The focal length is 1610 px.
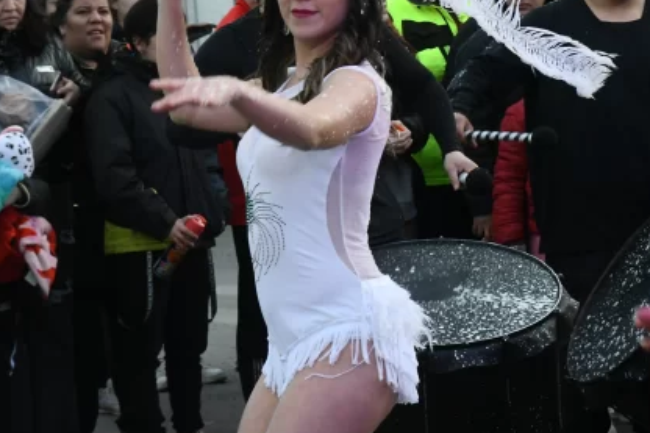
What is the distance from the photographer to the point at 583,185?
585cm

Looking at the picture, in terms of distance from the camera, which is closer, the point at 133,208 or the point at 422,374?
the point at 422,374

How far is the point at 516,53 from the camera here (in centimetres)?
586

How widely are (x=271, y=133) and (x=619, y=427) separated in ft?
13.8

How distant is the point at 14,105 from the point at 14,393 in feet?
3.76

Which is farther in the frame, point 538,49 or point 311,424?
point 538,49

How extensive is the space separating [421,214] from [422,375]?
8.49 ft

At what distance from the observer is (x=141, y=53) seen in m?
6.68

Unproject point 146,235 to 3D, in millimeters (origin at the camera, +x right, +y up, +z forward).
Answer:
(-723, -76, 6534)

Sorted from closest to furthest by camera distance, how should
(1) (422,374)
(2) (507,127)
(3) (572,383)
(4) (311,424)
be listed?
(4) (311,424) < (1) (422,374) < (3) (572,383) < (2) (507,127)

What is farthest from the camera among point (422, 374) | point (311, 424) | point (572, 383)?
point (572, 383)

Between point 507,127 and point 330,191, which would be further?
point 507,127

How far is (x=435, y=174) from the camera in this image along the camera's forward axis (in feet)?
23.4

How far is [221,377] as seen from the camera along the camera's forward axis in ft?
28.3

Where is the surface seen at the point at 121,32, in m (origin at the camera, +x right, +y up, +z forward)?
(-0.99, 0.89, 7.83)

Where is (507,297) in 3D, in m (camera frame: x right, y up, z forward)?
(0.55, -0.25, 4.89)

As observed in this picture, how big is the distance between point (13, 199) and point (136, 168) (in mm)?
636

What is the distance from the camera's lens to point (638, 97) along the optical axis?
584 cm

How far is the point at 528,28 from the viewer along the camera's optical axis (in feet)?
18.9

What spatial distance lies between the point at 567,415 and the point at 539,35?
136cm

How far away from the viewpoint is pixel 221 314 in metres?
10.9

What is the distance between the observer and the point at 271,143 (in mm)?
3770

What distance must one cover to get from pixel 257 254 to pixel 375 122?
43 centimetres
